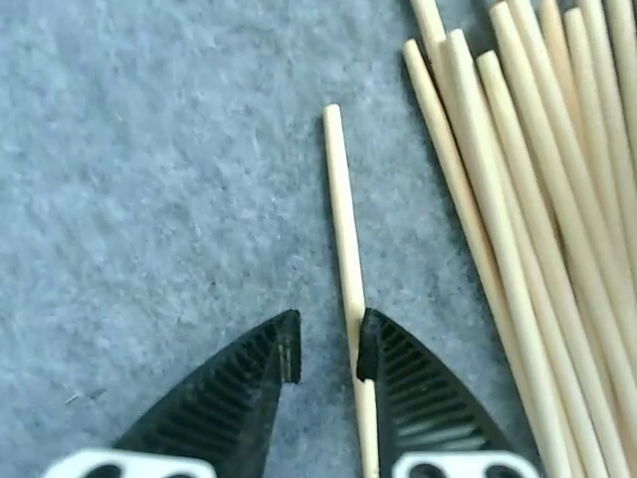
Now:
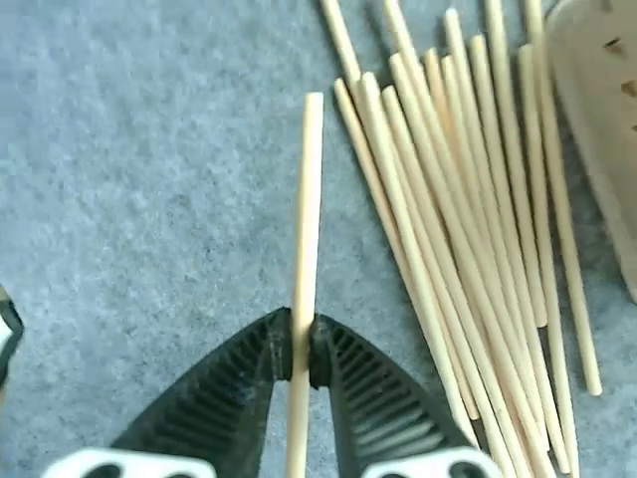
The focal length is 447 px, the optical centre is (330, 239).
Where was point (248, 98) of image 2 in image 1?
[276, 64]
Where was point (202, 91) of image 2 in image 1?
[209, 54]
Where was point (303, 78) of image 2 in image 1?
[358, 37]
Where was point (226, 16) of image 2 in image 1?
out of view
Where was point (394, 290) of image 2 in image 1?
[477, 346]
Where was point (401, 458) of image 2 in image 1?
on the gripper
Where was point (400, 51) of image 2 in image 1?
[507, 0]
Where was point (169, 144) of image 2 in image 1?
[160, 130]
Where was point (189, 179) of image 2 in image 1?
[188, 181]
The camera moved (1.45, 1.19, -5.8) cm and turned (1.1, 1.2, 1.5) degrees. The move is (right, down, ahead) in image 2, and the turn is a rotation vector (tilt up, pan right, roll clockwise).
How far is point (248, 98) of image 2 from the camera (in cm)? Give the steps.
In image 1: (276, 64)
Lens distortion: small
With the camera's turn undone = (276, 64) rotated by (-1.1, -1.2, -1.5) degrees = (262, 75)
Shift in y = 75 - 98 = -23 px
Pixels from centre = 75 - 239 = -164 px
Depth = (focal length · move down - pixels from centre · move ahead) / shift = (447 · 1.19 - (-164) · (-5.8)) / (-23) = (531.93 - 951.2) / (-23) = -419.27 / (-23) = 18.2 cm
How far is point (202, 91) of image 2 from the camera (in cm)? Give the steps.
In image 1: (209, 54)
Lens distortion: small
With the camera's turn undone = (209, 54) rotated by (-1.1, -1.2, -1.5) degrees = (195, 66)
Shift in y = 66 - 91 = -25 px
Pixels from centre = 66 - 239 = -173 px
Depth = (focal length · move down - pixels from centre · move ahead) / shift = (447 · 1.19 - (-173) · (-5.8)) / (-25) = (531.93 - 1003.4) / (-25) = -471.47 / (-25) = 18.9 cm
